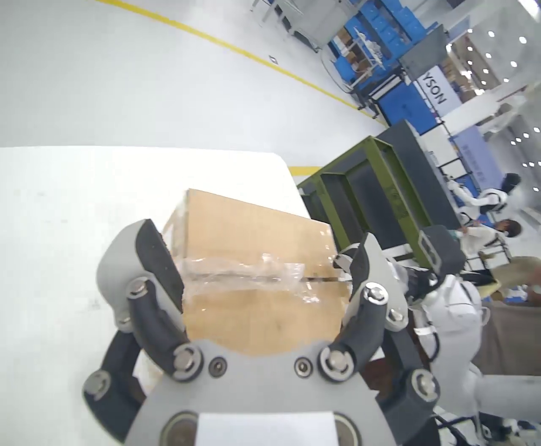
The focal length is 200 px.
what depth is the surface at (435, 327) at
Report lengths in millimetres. Its depth is about 318 mm.
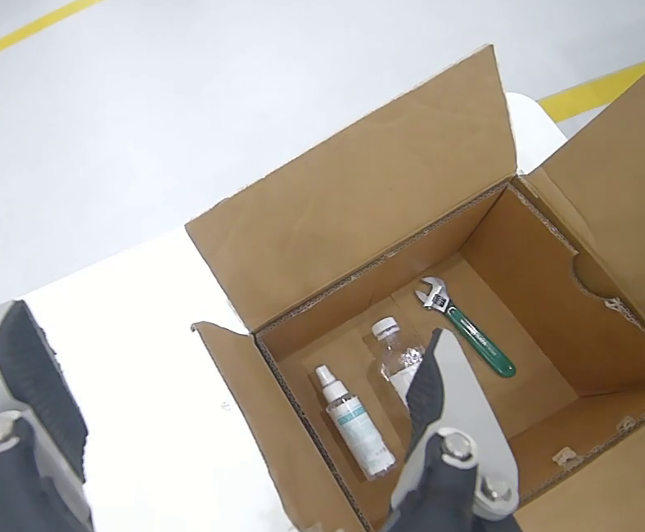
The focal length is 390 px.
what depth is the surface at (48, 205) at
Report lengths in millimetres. Its depth is about 1314 mm.
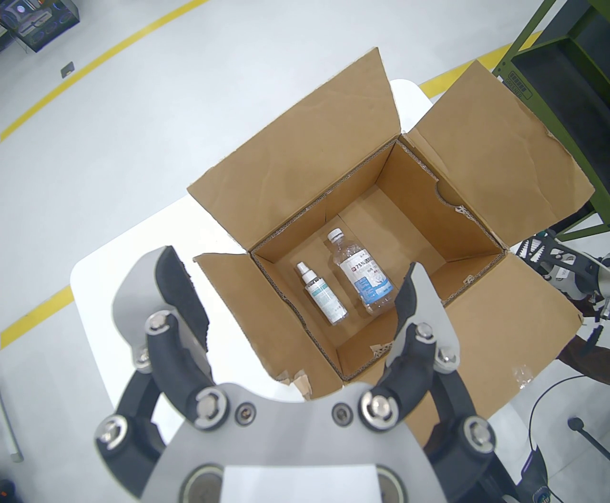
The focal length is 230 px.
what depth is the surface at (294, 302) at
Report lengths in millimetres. Its depth is about 396 mm.
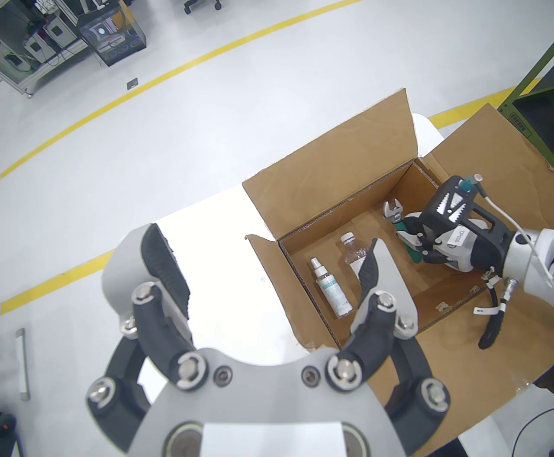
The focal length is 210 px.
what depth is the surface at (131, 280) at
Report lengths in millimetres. Its depth is about 86 mm.
